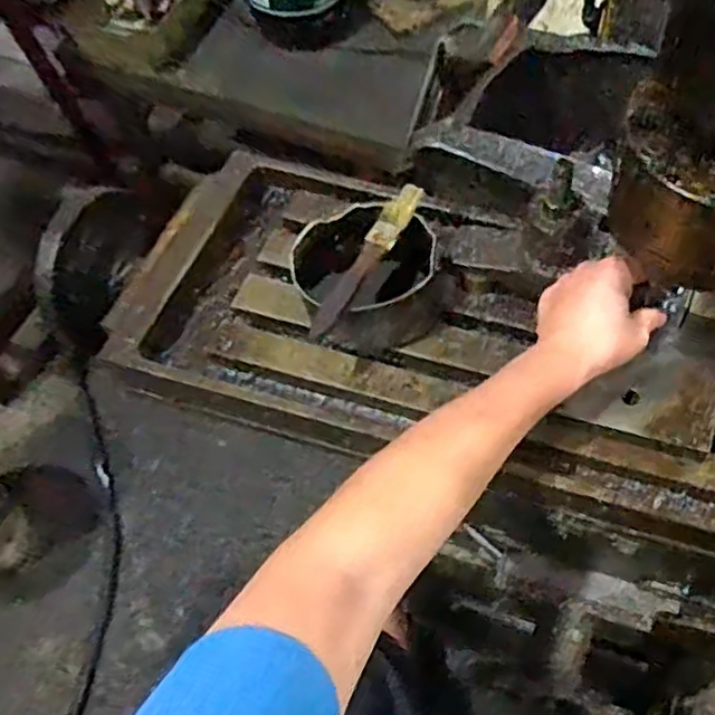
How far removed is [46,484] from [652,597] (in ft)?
4.18

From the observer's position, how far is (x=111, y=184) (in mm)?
1968

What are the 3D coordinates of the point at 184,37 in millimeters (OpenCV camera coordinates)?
(-312, -621, 1585)

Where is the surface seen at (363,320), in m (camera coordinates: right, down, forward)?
(0.011, -0.024, 0.545)

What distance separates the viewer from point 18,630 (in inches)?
56.59

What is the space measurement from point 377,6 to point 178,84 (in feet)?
1.40

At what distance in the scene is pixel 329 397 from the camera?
572 mm

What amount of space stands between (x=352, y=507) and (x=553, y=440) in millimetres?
219

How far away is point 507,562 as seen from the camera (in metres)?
0.62

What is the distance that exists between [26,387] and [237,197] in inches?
45.77

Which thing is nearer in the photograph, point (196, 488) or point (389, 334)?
point (389, 334)

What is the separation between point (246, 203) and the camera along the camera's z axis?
0.69 metres

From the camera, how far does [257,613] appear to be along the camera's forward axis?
323 millimetres

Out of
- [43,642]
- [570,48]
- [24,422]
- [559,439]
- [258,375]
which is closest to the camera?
[559,439]

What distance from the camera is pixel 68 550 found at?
4.844 feet

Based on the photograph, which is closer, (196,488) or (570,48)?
(570,48)

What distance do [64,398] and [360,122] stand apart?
0.88 metres

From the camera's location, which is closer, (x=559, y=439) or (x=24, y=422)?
(x=559, y=439)

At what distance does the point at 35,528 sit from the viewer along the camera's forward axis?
1.47 m

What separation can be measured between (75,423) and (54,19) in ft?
2.67

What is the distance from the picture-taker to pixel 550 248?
508mm

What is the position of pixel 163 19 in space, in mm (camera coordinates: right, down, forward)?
(-345, -641, 1560)

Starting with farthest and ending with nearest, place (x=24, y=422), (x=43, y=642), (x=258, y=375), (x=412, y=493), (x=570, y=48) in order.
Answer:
(x=24, y=422) → (x=43, y=642) → (x=570, y=48) → (x=258, y=375) → (x=412, y=493)
